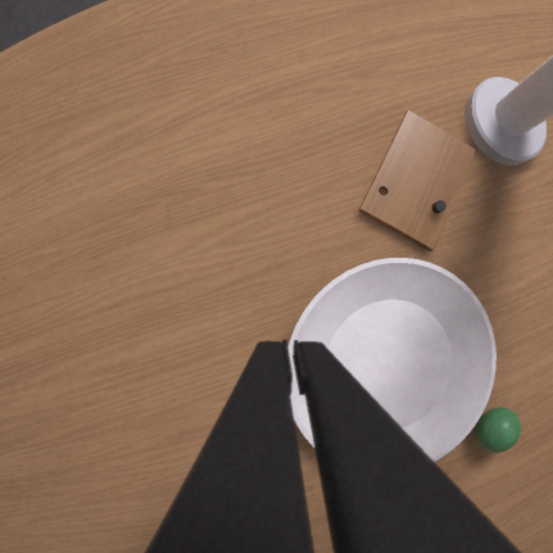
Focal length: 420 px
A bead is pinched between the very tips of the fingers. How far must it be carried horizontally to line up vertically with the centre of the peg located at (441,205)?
165 mm
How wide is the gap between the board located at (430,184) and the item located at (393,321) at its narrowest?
21 mm
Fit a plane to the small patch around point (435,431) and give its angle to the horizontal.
35°
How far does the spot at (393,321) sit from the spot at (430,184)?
126 mm
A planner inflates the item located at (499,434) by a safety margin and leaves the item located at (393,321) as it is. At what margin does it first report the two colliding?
7 mm
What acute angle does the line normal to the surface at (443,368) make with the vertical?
0°
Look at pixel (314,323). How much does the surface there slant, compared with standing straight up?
53°
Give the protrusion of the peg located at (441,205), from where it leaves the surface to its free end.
11 mm
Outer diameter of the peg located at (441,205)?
10 mm
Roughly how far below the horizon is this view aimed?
88°
